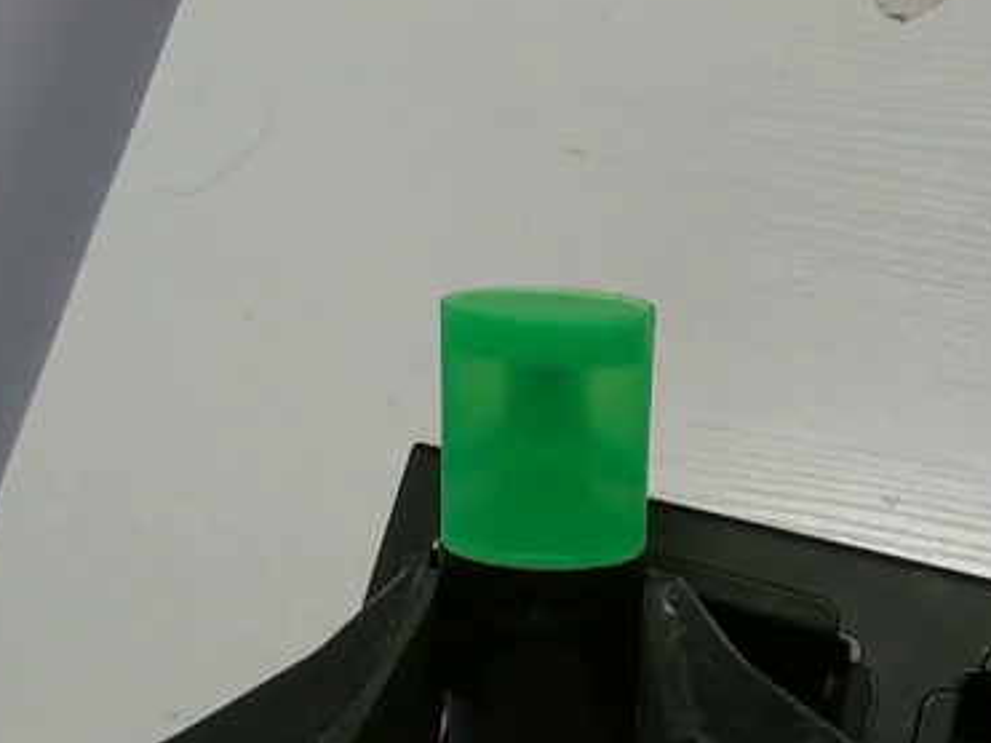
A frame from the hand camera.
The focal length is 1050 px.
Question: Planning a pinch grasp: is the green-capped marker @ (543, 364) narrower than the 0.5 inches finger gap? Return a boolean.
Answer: False

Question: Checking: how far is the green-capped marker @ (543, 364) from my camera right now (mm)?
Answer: 126 millimeters.

